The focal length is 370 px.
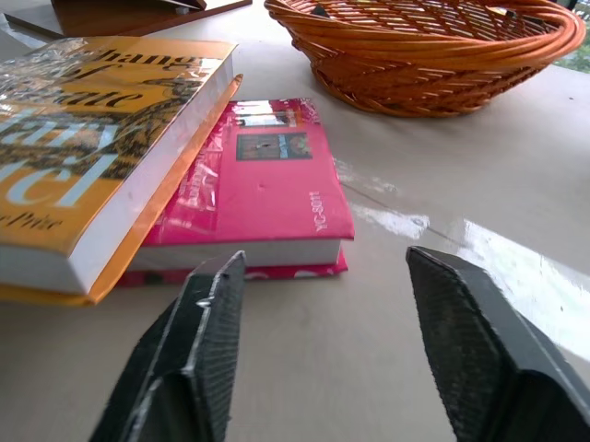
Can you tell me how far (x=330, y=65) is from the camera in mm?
279

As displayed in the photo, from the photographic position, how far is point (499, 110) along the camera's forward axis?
0.306 metres

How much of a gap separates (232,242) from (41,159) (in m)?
0.086

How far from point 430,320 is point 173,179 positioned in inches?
5.10

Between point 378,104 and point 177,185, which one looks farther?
point 378,104

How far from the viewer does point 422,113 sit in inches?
11.12

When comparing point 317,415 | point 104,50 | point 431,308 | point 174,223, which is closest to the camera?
point 431,308

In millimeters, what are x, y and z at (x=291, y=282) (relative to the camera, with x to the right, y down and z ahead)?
(1, 29, 170)

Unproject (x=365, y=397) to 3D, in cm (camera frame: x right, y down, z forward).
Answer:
(2.7, 6.3, 13.0)

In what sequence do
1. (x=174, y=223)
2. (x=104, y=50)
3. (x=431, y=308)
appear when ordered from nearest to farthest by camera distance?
(x=431, y=308)
(x=174, y=223)
(x=104, y=50)

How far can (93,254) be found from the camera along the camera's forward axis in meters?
0.121

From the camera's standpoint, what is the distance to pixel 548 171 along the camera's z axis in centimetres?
24.4

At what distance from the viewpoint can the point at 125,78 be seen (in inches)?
8.57

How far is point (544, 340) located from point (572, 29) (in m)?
0.284

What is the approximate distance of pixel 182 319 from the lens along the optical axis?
0.067m

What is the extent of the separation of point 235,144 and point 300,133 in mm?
40

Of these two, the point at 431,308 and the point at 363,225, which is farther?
the point at 363,225

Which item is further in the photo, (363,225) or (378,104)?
(378,104)

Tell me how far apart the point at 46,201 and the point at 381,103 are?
23.8cm

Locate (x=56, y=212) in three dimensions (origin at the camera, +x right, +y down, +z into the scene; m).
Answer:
(-0.078, -0.003, 0.121)

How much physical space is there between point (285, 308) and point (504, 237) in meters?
0.128

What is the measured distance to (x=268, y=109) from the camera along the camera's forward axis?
242 mm

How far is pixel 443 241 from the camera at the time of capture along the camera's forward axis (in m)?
0.191
